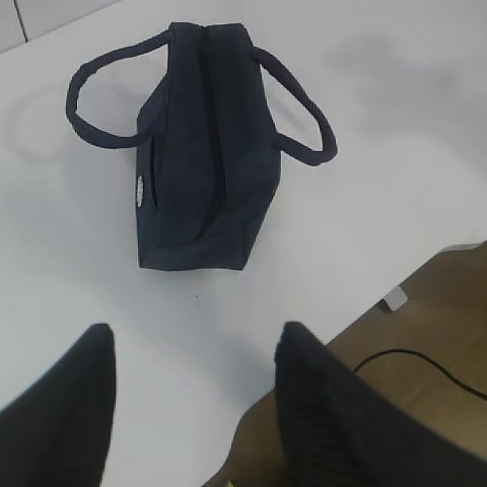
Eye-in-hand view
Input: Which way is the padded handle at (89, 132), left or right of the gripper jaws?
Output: Left.
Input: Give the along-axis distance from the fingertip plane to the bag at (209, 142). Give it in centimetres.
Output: About 34.6 cm.
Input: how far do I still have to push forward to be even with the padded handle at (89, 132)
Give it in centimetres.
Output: About 34.7 cm.
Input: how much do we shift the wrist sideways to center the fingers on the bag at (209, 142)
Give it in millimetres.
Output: 15 mm to the right.
